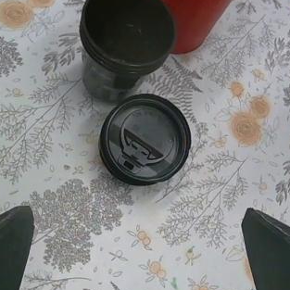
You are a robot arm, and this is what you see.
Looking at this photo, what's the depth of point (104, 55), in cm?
Estimated at 32.3 cm.
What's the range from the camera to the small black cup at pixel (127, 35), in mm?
Approximately 380 mm.
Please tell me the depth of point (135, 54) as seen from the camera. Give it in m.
Estimated at 0.379 m.
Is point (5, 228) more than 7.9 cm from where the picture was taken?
Yes.
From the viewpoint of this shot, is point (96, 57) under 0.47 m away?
Yes.
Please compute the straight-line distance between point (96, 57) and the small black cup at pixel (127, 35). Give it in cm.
It comes to 6.3 cm.
